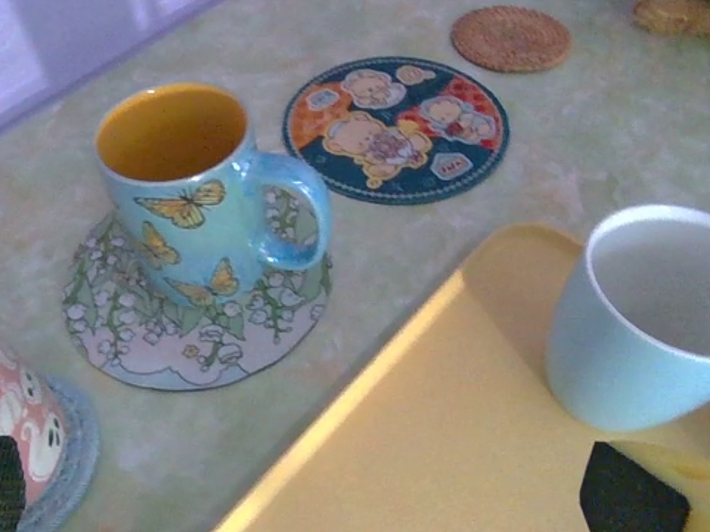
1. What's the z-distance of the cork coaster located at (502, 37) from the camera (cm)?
53.9
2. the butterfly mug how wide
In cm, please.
9.4
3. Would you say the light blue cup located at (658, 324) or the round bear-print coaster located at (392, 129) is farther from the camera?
round bear-print coaster
